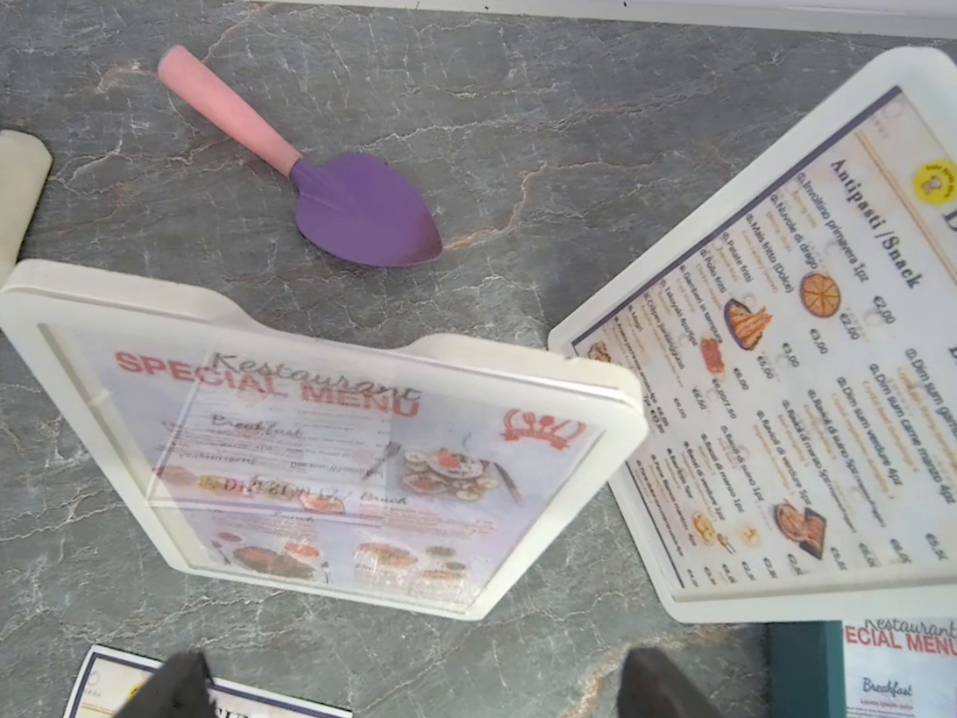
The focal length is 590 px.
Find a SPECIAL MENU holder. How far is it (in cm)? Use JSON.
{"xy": [305, 464], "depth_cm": 19.4}
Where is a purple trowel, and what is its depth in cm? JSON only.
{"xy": [364, 216], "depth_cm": 38.6}
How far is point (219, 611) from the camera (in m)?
0.318
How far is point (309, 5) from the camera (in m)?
0.446
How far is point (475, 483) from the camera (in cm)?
18.9
